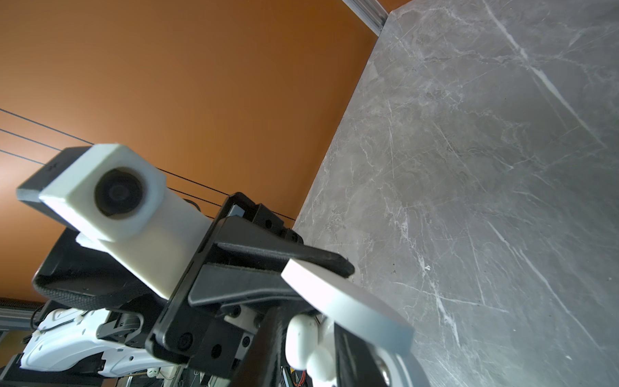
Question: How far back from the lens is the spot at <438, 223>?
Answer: The depth of the spot at <438, 223> is 12.8 inches.

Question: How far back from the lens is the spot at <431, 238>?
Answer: The depth of the spot at <431, 238> is 12.9 inches.

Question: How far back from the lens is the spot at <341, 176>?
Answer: The depth of the spot at <341, 176> is 21.9 inches.

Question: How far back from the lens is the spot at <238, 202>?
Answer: The depth of the spot at <238, 202> is 6.9 inches.

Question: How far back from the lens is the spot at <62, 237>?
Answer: The depth of the spot at <62, 237> is 5.9 inches.

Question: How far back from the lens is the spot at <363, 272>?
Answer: The depth of the spot at <363, 272> is 16.1 inches.

